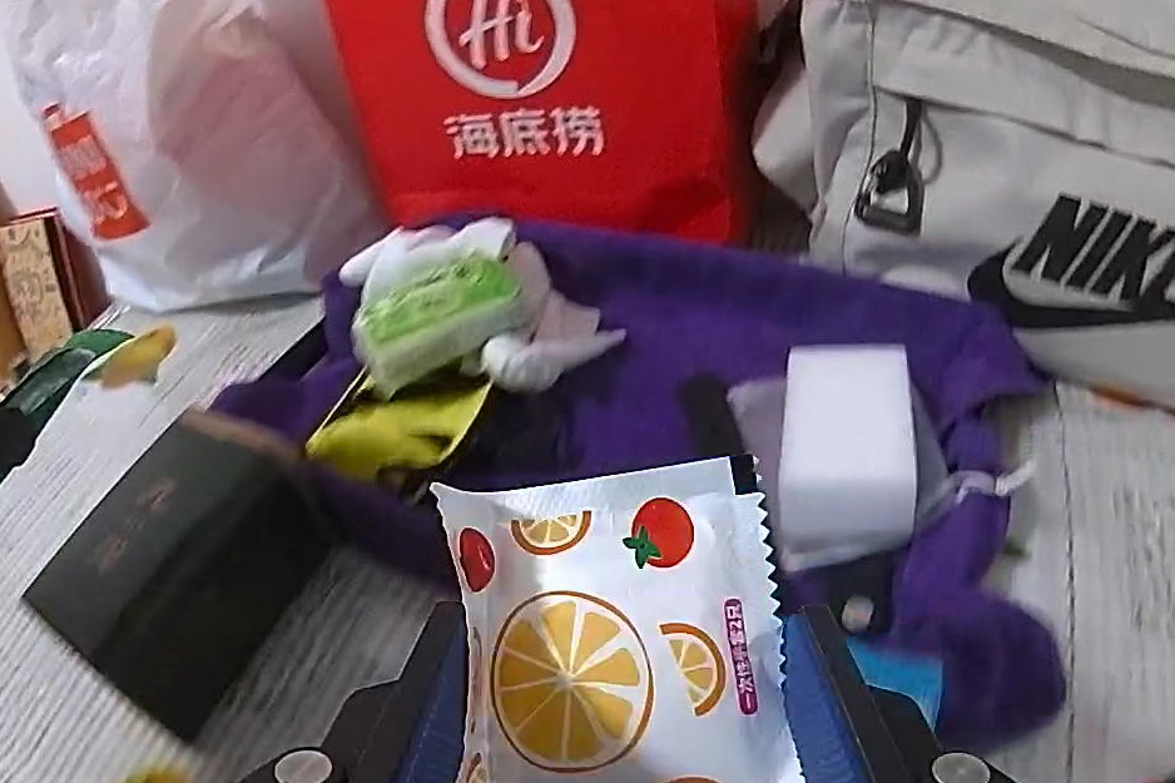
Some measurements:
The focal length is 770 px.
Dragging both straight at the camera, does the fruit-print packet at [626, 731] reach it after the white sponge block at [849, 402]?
no
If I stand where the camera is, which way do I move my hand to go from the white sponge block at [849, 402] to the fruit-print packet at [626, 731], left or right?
left
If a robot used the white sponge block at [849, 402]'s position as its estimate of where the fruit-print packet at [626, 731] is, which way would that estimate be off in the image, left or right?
right
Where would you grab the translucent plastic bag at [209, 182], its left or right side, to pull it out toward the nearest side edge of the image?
left
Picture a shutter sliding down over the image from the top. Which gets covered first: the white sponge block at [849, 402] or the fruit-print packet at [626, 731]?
the white sponge block
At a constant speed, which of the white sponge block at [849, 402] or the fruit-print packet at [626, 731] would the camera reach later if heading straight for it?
the white sponge block
